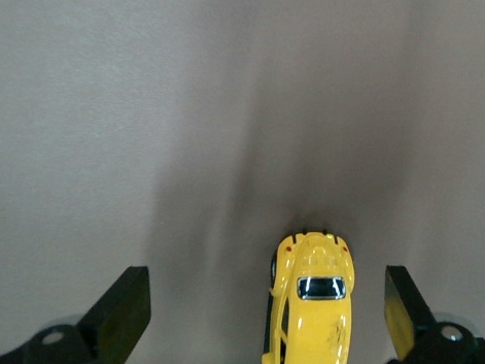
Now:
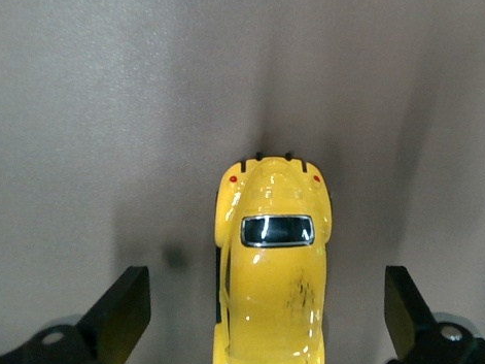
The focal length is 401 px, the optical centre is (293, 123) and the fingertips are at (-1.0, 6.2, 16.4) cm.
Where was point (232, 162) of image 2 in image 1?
[285, 234]
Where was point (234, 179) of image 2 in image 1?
[289, 249]
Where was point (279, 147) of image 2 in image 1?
[318, 224]
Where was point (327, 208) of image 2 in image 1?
[352, 270]
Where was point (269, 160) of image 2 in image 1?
[312, 234]
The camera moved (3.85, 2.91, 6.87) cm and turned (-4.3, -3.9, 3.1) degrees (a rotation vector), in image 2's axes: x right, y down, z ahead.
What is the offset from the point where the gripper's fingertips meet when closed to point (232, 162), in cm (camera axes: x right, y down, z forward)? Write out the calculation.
Same point in image 1: (285, 234)
Lens distortion: small
With the camera's turn undone = (285, 234) rotated by (4.3, 3.9, -3.1) degrees = (317, 202)
Shift in x = 317 - 232 = 85 px
Pixels from centre = 317 - 293 = 24 px
Depth = (focal length * move right - pixels from centre * move ahead) / shift = (401 * 3.85 - 24 * 6.87) / 85 = (1543.85 - 164.88) / 85 = 1378.97 / 85 = 16.2 cm
Right of the camera = (x - centre x) * depth / focal length = (232 - 293) * 16.2 / 401 = -2.5 cm
Down from the camera = (y - centre y) * depth / focal length = (162 - 123) * 16.2 / 401 = 1.6 cm
Offset = (right, down, depth) - fingertips = (-2.5, 1.6, 16.2) - (-1.0, 6.2, 16.4) = (-1.5, -4.6, -0.2) cm
Between the fingers? no
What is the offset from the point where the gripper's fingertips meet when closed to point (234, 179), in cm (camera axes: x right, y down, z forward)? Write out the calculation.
Same point in image 1: (289, 249)
Lens distortion: small
With the camera's turn undone = (289, 249) rotated by (4.3, 3.9, -3.1) degrees = (322, 216)
Shift in x = 322 - 234 = 88 px
Pixels from centre = 322 - 293 = 29 px
Depth = (focal length * move right - pixels from centre * move ahead) / shift = (401 * 3.85 - 29 * 6.87) / 88 = (1543.85 - 199.23) / 88 = 1344.62 / 88 = 15.3 cm
Right of the camera = (x - centre x) * depth / focal length = (234 - 293) * 15.3 / 401 = -2.3 cm
Down from the camera = (y - centre y) * depth / focal length = (179 - 123) * 15.3 / 401 = 2.1 cm
Offset = (right, down, depth) - fingertips = (-2.3, 2.1, 15.3) - (-1.0, 6.2, 16.4) = (-1.3, -4.1, -1.1) cm
Between the fingers? no
